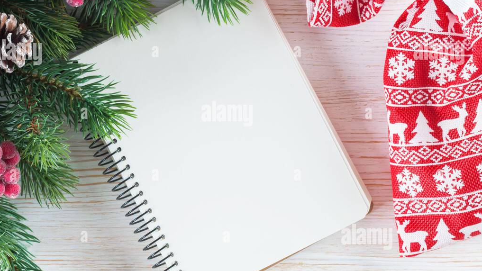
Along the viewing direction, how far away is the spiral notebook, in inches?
Somewhere near 19 inches.
